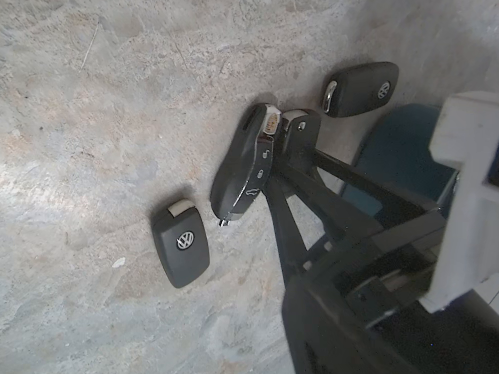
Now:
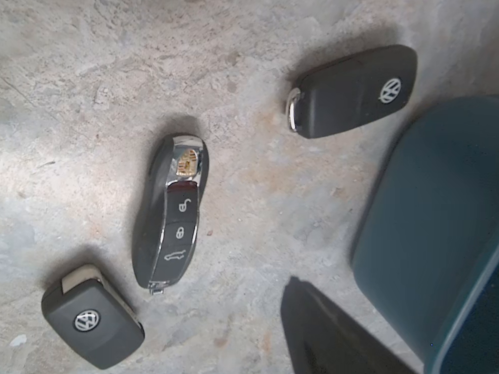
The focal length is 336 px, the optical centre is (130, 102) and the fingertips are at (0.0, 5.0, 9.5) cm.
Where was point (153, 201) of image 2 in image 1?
[244, 149]
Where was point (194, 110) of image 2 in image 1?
[272, 88]
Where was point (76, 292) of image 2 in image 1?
[183, 216]
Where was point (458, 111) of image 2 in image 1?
[411, 112]
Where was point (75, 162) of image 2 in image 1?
[197, 115]
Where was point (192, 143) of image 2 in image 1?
[274, 110]
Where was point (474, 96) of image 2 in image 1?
[416, 104]
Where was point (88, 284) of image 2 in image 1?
[192, 211]
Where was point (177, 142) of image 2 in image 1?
[268, 107]
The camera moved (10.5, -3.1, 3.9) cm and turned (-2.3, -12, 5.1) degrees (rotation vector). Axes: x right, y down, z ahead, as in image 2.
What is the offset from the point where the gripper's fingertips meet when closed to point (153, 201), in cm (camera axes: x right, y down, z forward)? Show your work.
Match in image 1: (244, 149)
Lens distortion: small
Corrected for the turn = (244, 149) rotated by (2.3, 12, -5.1) degrees = (333, 125)
Parallax in x = 333 − 153 = 180 px
Pixels from centre = 333 − 130 = 203 px
Depth = (focal length × move right − pixels from centre × move ahead) ÷ parallax = (336 × 10.5 − 203 × 3.9) ÷ 180 = (3528 − 791.7) ÷ 180 = 2736.3 ÷ 180 = 15.2 cm
Right of the camera ≈ 1.0 cm
Down from the camera ≈ 4.2 cm
Offset = (right, down, depth) − fingertips = (1.0, 4.2, 15.2) − (0.0, 5.0, 9.5) = (1.0, -0.8, 5.7) cm
Would the fingertips close on that exact spot? no
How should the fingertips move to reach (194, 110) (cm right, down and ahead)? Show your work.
Match in image 1: (272, 88)
Lens distortion: small
Corrected for the turn = (272, 88) rotated by (2.3, 12, -5.1) degrees = (362, 54)
Parallax in x = 362 − 194 = 168 px
Pixels from centre = 362 − 130 = 232 px
Depth = (focal length × move right − pixels from centre × move ahead) ÷ parallax = (336 × 10.5 − 232 × 3.9) ÷ 168 = (3528 − 904.8) ÷ 168 = 2623.2 ÷ 168 = 15.6 cm
Right of the camera = (x − centre x) × depth ÷ focal length = (194 − 130) × 15.6 ÷ 336 = 3.0 cm
Down from the camera = (y − centre y) × depth ÷ focal length = (110 − 102) × 15.6 ÷ 336 = 0.4 cm
Offset = (right, down, depth) − fingertips = (3.0, 0.4, 15.6) − (0.0, 5.0, 9.5) = (3.0, -4.6, 6.1) cm
Would the fingertips close on that exact spot? no
